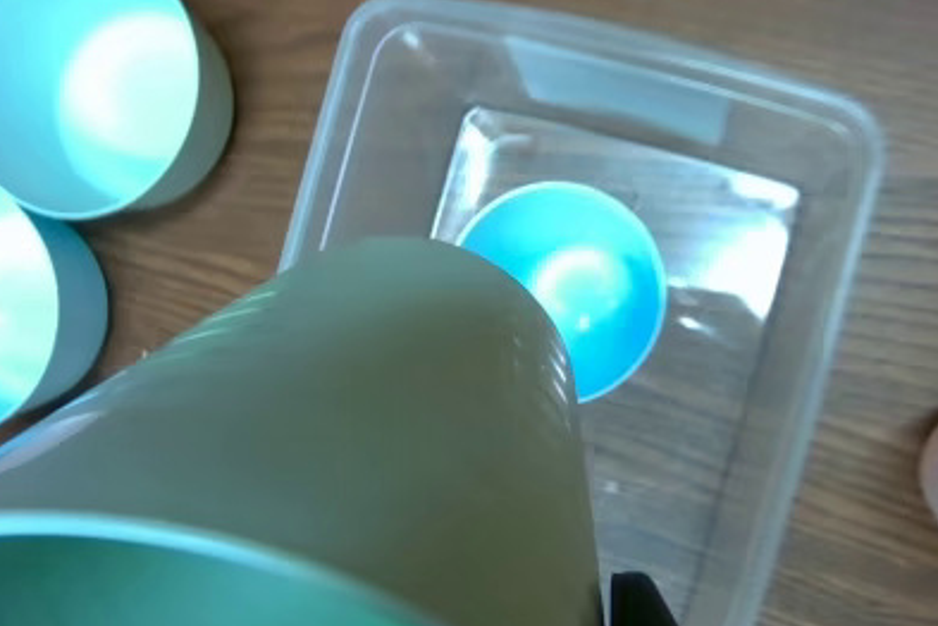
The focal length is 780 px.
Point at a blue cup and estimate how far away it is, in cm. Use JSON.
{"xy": [571, 242], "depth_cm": 27.6}
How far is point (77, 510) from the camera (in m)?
0.057
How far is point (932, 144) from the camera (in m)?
0.326
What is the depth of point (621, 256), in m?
0.268
